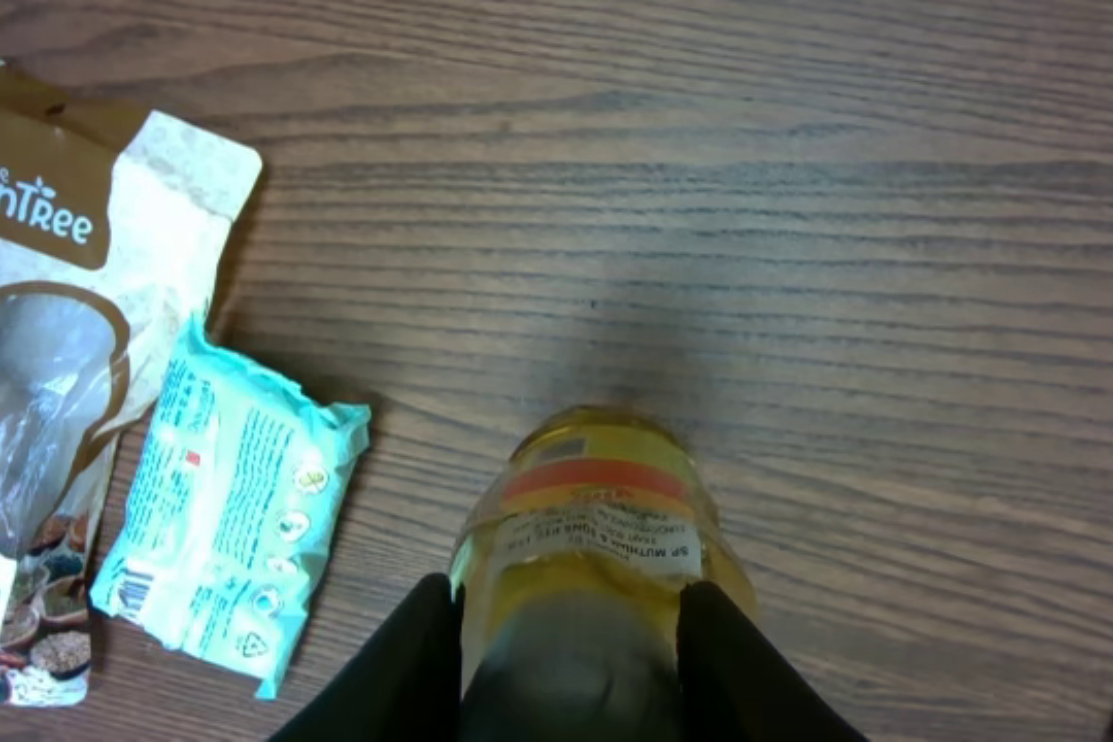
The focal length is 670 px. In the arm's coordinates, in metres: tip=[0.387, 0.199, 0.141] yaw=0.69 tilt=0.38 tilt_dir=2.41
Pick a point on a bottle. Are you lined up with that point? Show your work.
Bottle: pixel (553, 594)
Spot straight below the gripper: (590, 613)
Gap right in the picture ≈ -0.005 m
Gap up in the picture ≈ 0.003 m
Picture right, in the arm's axes = (cos(yaw), sin(yaw)) = (cos(0.69), sin(0.69)) = (0.771, 0.637)
Picture up, in the arm's axes = (-sin(yaw), cos(yaw)) = (-0.637, 0.771)
Move = gap right * picture right + gap up * picture up = -0.005 * (0.771, 0.637) + 0.003 * (-0.637, 0.771) = (-0.006, -0.001) m
New position = tip + move = (0.387, 0.199) + (-0.006, -0.001) = (0.381, 0.198) m
Distance to move = sqrt((-0.006)^2 + (-0.001)^2) = 0.006 m
Lined up (within 0.02 m)? 0.006 < 0.02, so yes
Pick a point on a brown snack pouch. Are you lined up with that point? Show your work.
Brown snack pouch: pixel (91, 192)
Spot straight below the gripper: (590, 613)
Gap right in the picture ≈ -0.188 m
Gap up in the picture ≈ 0.089 m
Picture right, in the arm's axes = (cos(yaw), sin(yaw)) = (cos(0.69), sin(0.69)) = (0.771, 0.637)
Picture up, in the arm's axes = (-sin(yaw), cos(yaw)) = (-0.637, 0.771)
Move = gap right * picture right + gap up * picture up = -0.188 * (0.771, 0.637) + 0.089 * (-0.637, 0.771) = (-0.202, -0.051) m
New position = tip + move = (0.387, 0.199) + (-0.202, -0.051) = (0.185, 0.148) m
Distance to move = sqrt((-0.202)^2 + (-0.051)^2) = 0.208 m
Lined up (within 0.02 m)? 0.208 >= 0.02, so no
